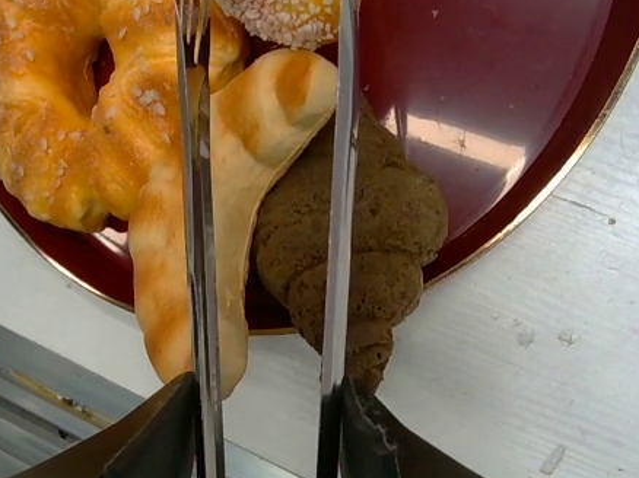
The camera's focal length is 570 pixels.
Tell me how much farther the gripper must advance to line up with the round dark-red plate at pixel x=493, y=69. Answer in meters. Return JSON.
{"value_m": 0.133}

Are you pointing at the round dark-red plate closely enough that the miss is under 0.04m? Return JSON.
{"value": false}

